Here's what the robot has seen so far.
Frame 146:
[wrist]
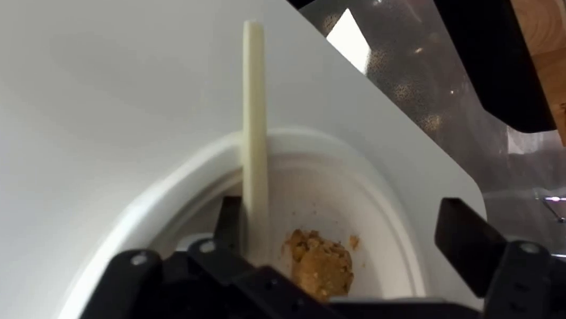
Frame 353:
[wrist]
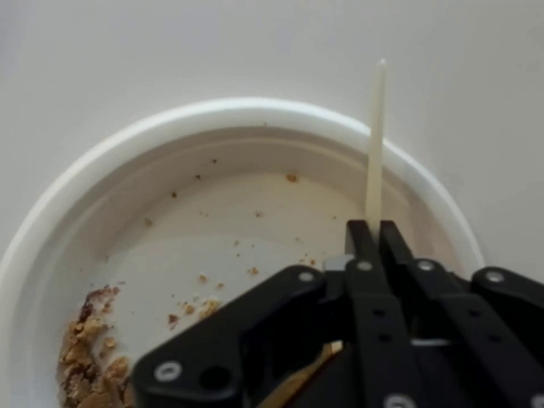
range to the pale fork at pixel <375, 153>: 6.9 in
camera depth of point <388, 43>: 7.8 in
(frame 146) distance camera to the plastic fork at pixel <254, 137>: 6.4 in
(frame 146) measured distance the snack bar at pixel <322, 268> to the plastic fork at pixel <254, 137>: 2.6 in
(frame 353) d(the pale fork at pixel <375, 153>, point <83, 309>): 5.7 in
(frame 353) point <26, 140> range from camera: 7.3 in
